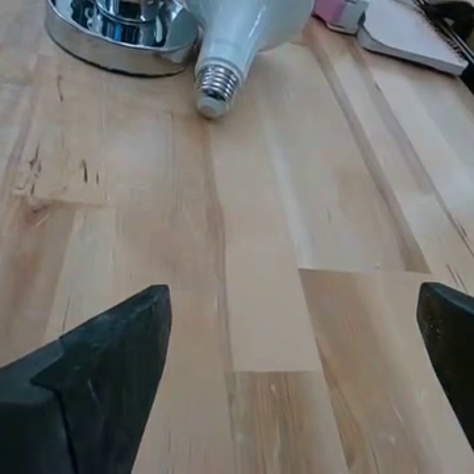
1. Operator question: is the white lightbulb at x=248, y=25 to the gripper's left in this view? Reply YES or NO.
YES
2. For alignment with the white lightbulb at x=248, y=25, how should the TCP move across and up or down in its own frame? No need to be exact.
left by 2 centimeters; up by 9 centimeters
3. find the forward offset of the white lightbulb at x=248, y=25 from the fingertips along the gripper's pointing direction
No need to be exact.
20 centimeters
